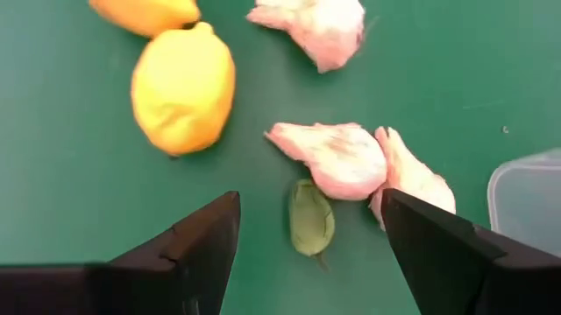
Q: What's the z-distance of the small green leaf at (311, 219) from the camera (cm)?
A: 17.0cm.
Q: Which one is less deep in the scene, the surface at (512, 85) or the surface at (334, 195)?
A: The surface at (334, 195).
Q: In three-dimensional space, how far apart are the surface at (160, 248) and the surface at (466, 99) (cm)?
A: 23.4cm.
Q: Q: distance between the small green leaf at (311, 219) and the surface at (279, 38) (cm)?
A: 12.8cm.
Q: How far off is the surface at (160, 248) from whoever took this picture (cm)?
A: 6.5cm.
